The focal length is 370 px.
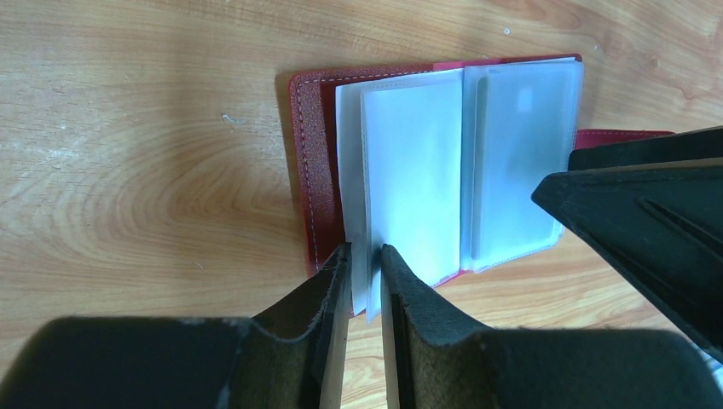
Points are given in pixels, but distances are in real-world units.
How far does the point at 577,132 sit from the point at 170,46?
0.670 feet

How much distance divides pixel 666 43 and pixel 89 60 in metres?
0.300

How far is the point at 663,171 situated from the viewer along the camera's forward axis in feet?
0.385

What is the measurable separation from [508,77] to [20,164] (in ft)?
0.553

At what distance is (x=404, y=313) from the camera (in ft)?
0.263

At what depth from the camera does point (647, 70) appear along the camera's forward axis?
0.226 meters

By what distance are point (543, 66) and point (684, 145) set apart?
70 mm

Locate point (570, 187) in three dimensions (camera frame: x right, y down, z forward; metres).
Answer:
(0.077, -0.008, 0.140)

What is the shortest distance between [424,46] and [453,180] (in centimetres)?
5.6

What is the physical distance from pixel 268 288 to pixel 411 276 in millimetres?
64

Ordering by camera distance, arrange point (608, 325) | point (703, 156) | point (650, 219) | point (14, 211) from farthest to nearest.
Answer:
point (608, 325)
point (703, 156)
point (650, 219)
point (14, 211)

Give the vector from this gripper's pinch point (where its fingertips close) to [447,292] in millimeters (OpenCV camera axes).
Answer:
(43, 27, 46)

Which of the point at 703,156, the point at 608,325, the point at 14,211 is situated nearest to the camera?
the point at 14,211

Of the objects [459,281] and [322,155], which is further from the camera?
[459,281]

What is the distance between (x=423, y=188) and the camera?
15.1 centimetres

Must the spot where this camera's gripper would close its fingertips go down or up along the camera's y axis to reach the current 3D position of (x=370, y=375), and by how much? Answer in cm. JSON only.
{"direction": "down", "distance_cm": 6.7}

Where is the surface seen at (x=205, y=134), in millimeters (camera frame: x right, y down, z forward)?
(-52, -24, 117)

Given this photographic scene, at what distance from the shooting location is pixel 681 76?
0.248 m

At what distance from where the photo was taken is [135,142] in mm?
109

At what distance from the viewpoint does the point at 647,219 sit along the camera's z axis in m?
0.125

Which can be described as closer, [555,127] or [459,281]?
[555,127]

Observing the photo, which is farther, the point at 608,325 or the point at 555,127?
the point at 608,325

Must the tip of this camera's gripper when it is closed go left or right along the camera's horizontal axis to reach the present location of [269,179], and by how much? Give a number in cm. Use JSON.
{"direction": "left", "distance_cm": 3.4}

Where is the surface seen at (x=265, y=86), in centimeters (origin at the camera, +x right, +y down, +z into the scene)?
(-3.4, -4.1, 12.2)

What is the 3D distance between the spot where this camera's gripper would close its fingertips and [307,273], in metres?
0.025

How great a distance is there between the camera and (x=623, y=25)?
0.203 m

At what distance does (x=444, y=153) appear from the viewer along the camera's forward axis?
0.153 meters
